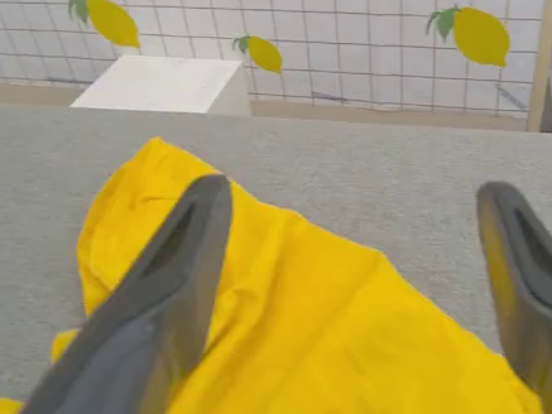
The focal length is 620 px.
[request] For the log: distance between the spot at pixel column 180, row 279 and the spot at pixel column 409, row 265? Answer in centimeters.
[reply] Somewhere around 25.7 centimeters.
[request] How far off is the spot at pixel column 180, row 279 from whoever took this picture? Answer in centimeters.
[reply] 8.5 centimeters or so.
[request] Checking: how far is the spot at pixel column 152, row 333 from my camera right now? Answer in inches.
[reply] 3.1 inches.
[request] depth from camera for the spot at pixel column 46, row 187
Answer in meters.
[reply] It's 0.422 meters away.
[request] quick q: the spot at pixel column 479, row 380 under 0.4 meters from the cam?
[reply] Yep
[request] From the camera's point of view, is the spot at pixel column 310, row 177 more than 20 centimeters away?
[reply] Yep
